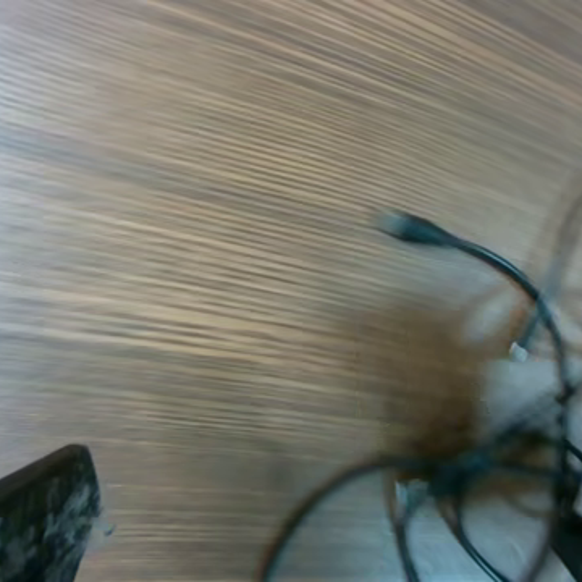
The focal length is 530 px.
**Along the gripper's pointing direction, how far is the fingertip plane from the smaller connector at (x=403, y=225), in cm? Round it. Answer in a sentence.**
The approach-axis offset between the TCP and the smaller connector at (x=403, y=225) is 13 cm.

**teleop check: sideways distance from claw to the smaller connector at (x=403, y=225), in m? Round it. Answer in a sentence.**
The TCP must translate sideways to align with the smaller connector at (x=403, y=225), by 0.02 m right.

